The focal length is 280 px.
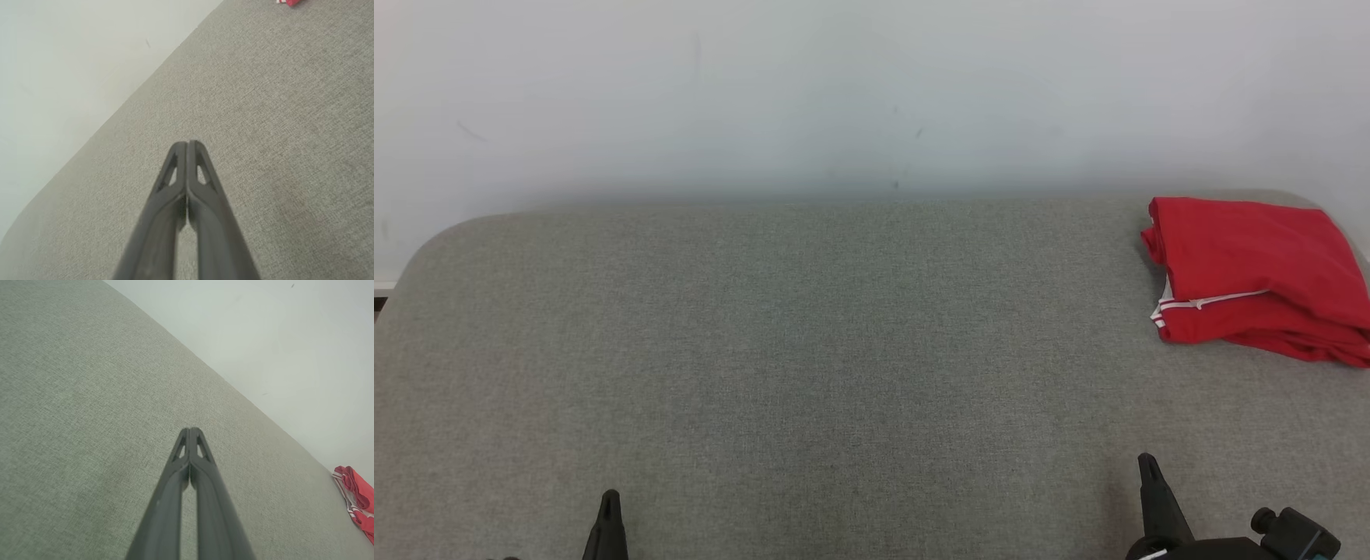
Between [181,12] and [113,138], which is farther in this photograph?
[181,12]

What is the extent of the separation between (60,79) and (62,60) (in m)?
0.048

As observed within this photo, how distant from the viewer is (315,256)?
12.9cm

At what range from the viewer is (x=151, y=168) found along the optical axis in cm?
26.5

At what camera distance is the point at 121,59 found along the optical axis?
619 millimetres

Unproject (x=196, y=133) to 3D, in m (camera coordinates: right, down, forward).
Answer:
(0.008, -0.006, 0.243)

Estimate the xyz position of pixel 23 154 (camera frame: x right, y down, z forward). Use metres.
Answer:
(-0.433, 0.039, 0.746)

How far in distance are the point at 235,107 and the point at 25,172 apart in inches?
29.48

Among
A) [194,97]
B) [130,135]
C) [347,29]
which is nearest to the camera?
[347,29]

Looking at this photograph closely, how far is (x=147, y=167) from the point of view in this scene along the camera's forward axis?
27.0 centimetres

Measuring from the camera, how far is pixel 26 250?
0.393 metres

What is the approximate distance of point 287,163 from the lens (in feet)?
0.534

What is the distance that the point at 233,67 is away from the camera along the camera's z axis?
0.257 meters

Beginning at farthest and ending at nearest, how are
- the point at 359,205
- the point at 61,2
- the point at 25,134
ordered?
the point at 25,134 → the point at 61,2 → the point at 359,205

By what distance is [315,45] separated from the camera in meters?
0.195

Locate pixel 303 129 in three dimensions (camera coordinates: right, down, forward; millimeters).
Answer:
(71, -7, 167)

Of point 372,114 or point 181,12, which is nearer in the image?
point 372,114

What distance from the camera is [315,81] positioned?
17.8 cm

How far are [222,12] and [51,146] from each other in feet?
1.890

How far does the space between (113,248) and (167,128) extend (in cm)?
12.2

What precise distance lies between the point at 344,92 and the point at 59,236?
0.336 m

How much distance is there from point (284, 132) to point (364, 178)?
5.7 cm

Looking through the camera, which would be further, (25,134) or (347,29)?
(25,134)
